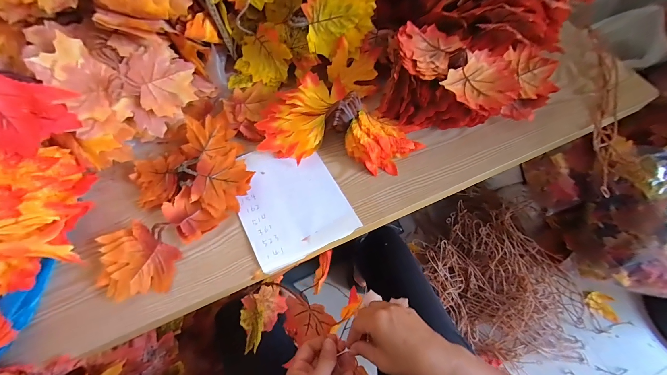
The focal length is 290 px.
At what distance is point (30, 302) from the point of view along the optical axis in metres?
0.345

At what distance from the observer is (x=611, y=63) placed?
50.7 centimetres

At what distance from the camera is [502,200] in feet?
3.607

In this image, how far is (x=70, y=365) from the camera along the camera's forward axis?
1.091 feet

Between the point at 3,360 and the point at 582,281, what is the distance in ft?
4.427

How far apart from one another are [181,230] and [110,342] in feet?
0.469

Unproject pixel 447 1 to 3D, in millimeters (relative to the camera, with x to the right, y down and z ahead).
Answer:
(181, -296, 452)

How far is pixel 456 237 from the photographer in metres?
1.018

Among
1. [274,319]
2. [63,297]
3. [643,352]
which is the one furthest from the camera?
[643,352]

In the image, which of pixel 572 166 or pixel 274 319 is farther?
pixel 572 166

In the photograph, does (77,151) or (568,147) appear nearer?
(77,151)

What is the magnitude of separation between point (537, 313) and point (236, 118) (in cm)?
106.1

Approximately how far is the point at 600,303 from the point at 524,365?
0.363 metres

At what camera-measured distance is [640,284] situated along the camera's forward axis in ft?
2.768

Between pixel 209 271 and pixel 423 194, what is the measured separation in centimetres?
30.3

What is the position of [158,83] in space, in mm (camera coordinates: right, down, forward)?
(-243, -144, 396)

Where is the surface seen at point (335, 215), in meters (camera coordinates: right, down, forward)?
(0.003, 0.037, 0.387)

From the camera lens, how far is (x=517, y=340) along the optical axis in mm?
905

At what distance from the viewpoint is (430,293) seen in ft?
1.857

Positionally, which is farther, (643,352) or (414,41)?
(643,352)

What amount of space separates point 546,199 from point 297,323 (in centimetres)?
102.5

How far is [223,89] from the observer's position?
489 mm

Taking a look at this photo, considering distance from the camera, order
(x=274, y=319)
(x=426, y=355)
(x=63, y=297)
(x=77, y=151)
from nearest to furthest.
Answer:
1. (x=426, y=355)
2. (x=63, y=297)
3. (x=77, y=151)
4. (x=274, y=319)
